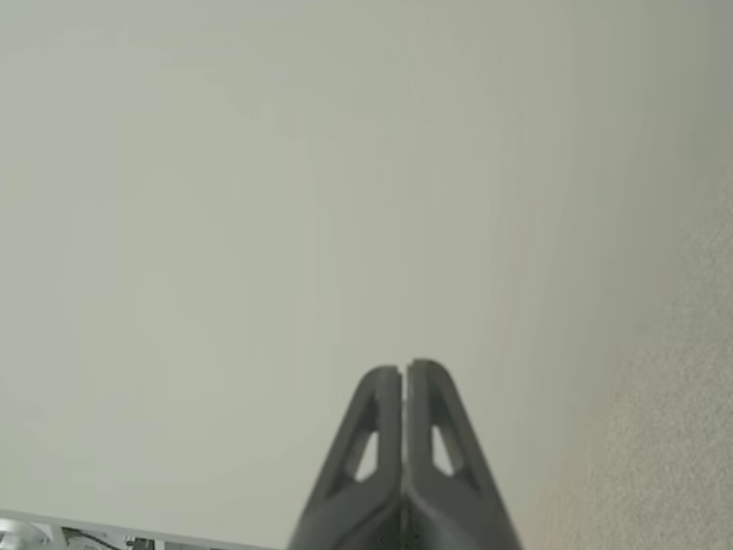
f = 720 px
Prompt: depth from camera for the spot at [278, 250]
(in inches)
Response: About 30.5in from the camera.

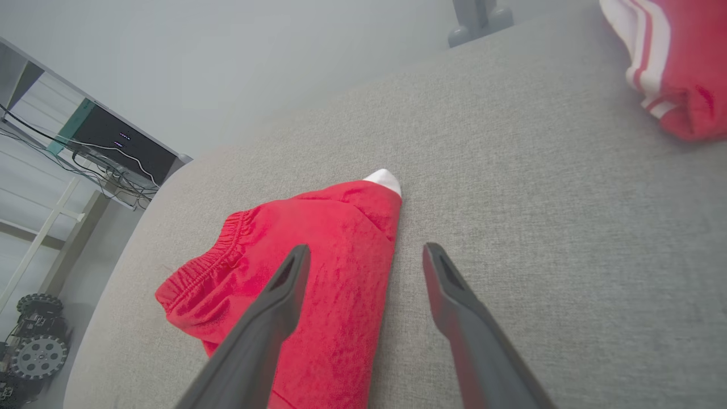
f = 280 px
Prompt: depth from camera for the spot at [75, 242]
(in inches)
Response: About 69.0in from the camera.

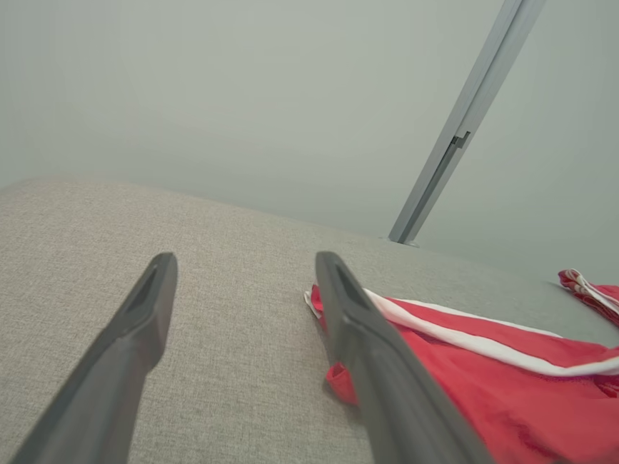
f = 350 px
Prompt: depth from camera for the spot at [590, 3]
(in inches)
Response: About 25.7in from the camera.

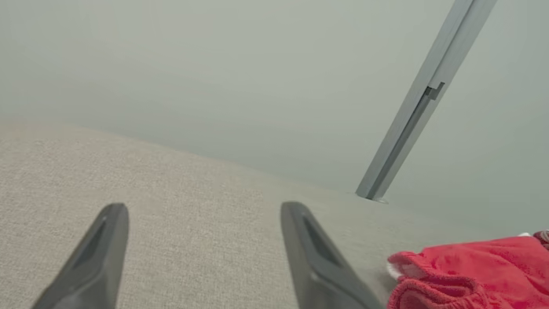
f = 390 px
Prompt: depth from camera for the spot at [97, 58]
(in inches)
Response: About 27.2in from the camera.

